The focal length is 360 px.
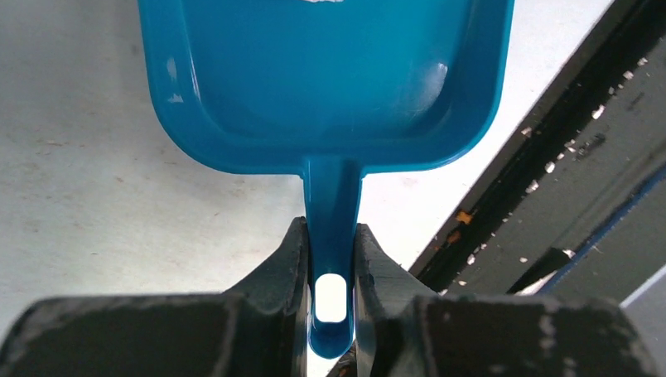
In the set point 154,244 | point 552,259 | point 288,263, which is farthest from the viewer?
point 552,259

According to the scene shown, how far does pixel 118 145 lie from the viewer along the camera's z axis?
160mm

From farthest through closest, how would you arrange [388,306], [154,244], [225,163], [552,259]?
[552,259] → [154,244] → [225,163] → [388,306]

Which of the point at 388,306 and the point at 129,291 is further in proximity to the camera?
the point at 129,291

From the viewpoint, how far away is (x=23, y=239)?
179mm

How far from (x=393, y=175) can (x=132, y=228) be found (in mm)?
134

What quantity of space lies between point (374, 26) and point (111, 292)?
195 mm

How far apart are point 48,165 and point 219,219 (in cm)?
7.8

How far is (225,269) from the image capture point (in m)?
0.20

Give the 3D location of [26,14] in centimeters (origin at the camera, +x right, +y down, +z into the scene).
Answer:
(-11.4, -6.5, 13.4)

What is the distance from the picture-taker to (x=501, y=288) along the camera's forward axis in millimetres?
221

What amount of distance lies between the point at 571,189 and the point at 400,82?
121mm

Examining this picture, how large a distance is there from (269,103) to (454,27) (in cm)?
7.8

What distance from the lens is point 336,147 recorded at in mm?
138

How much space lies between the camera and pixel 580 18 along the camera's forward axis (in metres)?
0.15

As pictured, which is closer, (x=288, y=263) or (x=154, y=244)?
(x=288, y=263)

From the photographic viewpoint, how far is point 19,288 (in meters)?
0.19

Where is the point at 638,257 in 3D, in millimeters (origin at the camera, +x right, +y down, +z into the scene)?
(188, 42, 213)

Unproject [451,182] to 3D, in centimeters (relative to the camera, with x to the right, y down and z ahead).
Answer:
(6.2, -0.3, 18.4)

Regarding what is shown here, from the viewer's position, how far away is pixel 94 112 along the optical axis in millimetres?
153

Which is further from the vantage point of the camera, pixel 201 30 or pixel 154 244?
pixel 154 244

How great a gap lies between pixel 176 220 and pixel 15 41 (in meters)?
0.10

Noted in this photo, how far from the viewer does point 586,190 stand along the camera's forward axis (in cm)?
19.0
